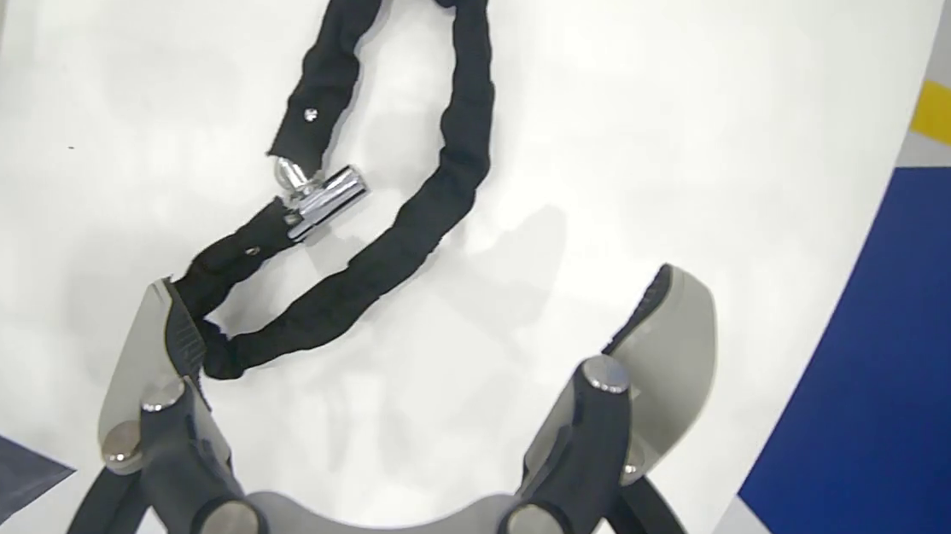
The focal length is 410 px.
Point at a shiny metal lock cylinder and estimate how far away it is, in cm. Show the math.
Pixel: (323, 203)
Endpoints: (282, 202), (365, 184)
Apparent size = √((365 − 282)² + (202 − 184)²) = 85 px
True size ≈ 4.6 cm
Distance = focal length × true size / apparent size = 410 × 4.6 / 85 = 22.2 cm
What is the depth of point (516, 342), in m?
0.23
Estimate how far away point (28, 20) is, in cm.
23.3
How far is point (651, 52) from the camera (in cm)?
20.1
